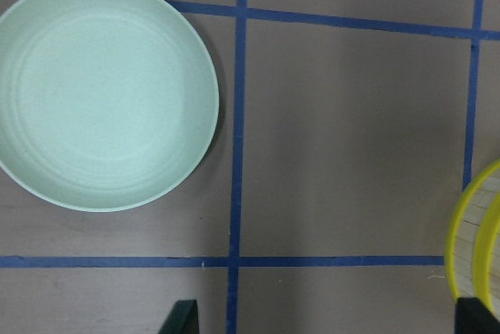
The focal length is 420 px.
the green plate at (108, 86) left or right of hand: Left.
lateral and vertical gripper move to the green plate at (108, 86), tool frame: 179 mm left, 97 mm up.
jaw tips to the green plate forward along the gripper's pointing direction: 235 mm.
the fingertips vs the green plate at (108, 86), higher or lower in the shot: Lower.
